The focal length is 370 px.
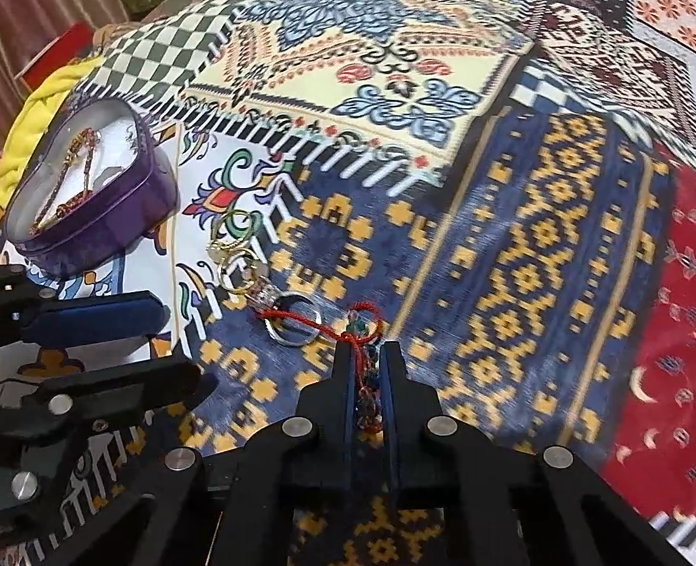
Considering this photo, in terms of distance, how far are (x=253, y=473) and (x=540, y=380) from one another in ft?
0.318

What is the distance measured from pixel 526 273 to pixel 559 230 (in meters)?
0.020

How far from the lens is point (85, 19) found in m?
1.043

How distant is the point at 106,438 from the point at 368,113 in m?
0.171

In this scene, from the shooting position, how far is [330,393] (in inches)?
3.73

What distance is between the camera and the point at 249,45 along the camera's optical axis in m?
0.187

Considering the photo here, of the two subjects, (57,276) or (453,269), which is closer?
(453,269)

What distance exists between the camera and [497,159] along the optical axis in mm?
127

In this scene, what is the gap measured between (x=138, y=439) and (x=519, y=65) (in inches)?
9.85

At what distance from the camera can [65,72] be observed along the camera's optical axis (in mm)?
351

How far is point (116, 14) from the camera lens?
3.696ft

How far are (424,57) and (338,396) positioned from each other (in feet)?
0.524

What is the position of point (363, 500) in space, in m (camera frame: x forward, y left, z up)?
(0.106, -0.004, -0.070)

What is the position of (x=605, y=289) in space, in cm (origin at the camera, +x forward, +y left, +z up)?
(11.2, -9.3, -0.4)

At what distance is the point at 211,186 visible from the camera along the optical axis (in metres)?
0.166

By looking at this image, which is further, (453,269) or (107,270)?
(107,270)

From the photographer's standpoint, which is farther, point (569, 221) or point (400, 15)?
point (400, 15)

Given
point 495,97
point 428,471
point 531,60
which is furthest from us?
point 531,60

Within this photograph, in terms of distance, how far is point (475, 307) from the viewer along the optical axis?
0.125 m

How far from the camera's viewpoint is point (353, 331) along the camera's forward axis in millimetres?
131

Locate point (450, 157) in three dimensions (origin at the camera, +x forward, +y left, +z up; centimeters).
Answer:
(12.9, -3.8, 4.6)

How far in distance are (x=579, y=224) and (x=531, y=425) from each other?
0.241 feet

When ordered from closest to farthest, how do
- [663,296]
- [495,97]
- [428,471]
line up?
[428,471]
[663,296]
[495,97]
